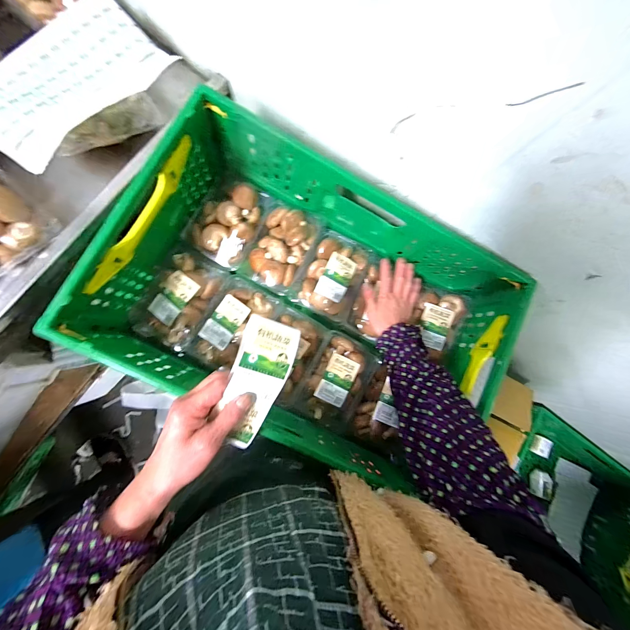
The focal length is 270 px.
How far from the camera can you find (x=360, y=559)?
0.194 meters

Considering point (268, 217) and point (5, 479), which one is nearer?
point (268, 217)

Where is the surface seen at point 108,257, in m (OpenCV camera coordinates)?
(-0.282, -0.079, 0.376)

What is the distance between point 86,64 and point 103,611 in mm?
649

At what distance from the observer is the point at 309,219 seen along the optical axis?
0.551 meters

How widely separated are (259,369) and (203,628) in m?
0.185

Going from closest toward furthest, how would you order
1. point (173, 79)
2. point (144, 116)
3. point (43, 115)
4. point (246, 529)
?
1. point (246, 529)
2. point (43, 115)
3. point (144, 116)
4. point (173, 79)

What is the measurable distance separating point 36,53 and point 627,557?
1947 millimetres

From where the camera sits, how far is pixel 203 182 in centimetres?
53.1

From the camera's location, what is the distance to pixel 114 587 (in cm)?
20.9

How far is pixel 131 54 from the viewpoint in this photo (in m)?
0.427

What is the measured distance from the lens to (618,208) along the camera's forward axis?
0.301m

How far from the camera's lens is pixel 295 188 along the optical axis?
524 mm

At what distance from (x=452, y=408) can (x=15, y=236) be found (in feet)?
2.125

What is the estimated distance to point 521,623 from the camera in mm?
149

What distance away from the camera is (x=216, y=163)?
523 mm

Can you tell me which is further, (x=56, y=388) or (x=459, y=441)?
(x=56, y=388)

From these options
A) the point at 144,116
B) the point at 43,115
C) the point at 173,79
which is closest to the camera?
the point at 43,115

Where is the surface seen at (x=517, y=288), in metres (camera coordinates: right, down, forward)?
(0.342, -0.045, 0.462)

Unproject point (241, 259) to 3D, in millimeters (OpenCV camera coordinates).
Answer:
(-146, -111, 546)

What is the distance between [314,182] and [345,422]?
45.1 centimetres

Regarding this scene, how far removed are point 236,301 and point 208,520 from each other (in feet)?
1.069

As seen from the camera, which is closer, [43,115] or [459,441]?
[459,441]
